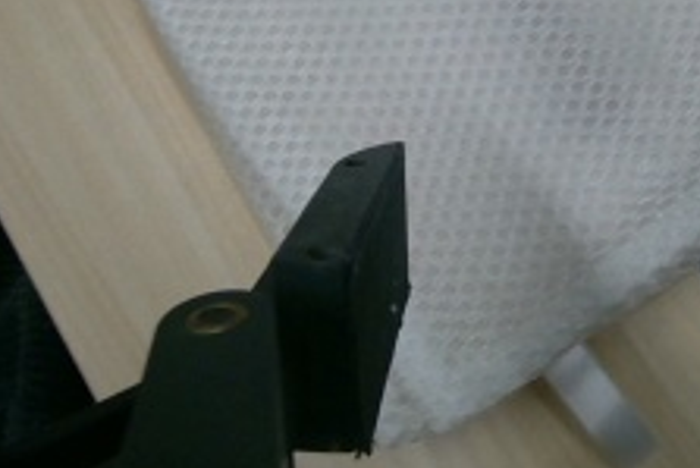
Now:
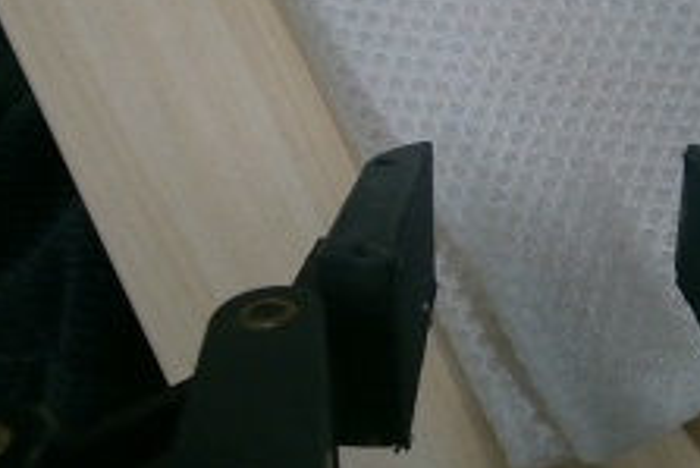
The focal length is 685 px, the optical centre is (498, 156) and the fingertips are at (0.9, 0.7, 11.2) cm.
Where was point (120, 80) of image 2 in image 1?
[48, 156]
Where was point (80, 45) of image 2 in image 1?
[13, 131]
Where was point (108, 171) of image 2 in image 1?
[42, 235]
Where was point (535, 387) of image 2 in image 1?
[401, 375]
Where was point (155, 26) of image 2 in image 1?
[74, 108]
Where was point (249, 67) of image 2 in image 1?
[154, 133]
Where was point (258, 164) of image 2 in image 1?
[166, 213]
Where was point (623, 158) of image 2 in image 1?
[472, 171]
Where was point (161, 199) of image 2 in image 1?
[87, 253]
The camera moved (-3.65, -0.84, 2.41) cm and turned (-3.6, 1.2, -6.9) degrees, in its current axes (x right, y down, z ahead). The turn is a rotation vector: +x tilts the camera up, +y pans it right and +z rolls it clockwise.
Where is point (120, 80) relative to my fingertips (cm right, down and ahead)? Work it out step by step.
In image 1: (48, 156)
Lens distortion: small
Without the rotation = (48, 156) rotated by (3.6, -1.2, 6.9) degrees = (31, 57)
Shift in x = 31 - 120 = -89 px
Pixels from centre = 31 - 498 = -467 px
Depth = (focal length * move right - pixels from centre * move ahead) / shift = (685 * (-3.65) - (-467) * 2.41) / (-89) = (-2500.25 - (-1125.47)) / (-89) = -1374.78 / (-89) = 15.4 cm
Right of the camera = (x - centre x) * depth / focal length = (120 - 498) * 15.4 / 685 = -8.5 cm
Down from the camera = (y - centre y) * depth / focal length = (80 - 156) * 15.4 / 685 = -1.7 cm
From the fingertips = (right, down, depth) - fingertips = (-8.5, -1.7, 15.4) - (0.9, 0.7, 11.2) = (-9.4, -2.4, 4.2) cm
Would the fingertips close on that exact spot? no
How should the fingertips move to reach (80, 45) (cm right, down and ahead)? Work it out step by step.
In image 1: (13, 131)
Lens distortion: small
Without the rotation = (13, 131) rotated by (3.6, -1.2, 6.9) degrees = (-3, 27)
Shift in x = -3 - 80 = -83 px
Pixels from centre = -3 - 498 = -501 px
Depth = (focal length * move right - pixels from centre * move ahead) / shift = (685 * (-3.65) - (-501) * 2.41) / (-83) = (-2500.25 - (-1207.41)) / (-83) = -1292.84 / (-83) = 15.6 cm
Right of the camera = (x - centre x) * depth / focal length = (80 - 498) * 15.6 / 685 = -9.5 cm
Down from the camera = (y - centre y) * depth / focal length = (45 - 156) * 15.6 / 685 = -2.5 cm
From the fingertips = (right, down, depth) - fingertips = (-9.5, -2.5, 15.6) - (0.9, 0.7, 11.2) = (-10.4, -3.2, 4.4) cm
Would the fingertips close on that exact spot? no
